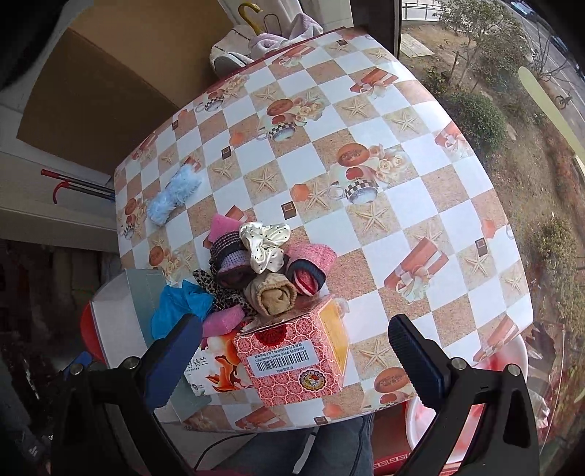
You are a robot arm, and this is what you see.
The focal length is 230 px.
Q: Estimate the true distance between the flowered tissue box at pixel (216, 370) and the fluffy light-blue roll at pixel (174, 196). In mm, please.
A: About 307 millimetres.
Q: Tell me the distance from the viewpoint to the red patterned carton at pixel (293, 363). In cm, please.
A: About 17.1 centimetres.
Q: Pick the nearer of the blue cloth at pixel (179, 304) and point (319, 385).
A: Point (319, 385).
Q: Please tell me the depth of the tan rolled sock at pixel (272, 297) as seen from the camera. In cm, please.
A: About 27.9 centimetres.
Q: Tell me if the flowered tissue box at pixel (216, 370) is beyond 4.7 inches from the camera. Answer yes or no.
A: Yes.
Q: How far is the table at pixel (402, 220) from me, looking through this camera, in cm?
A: About 29.8 centimetres.
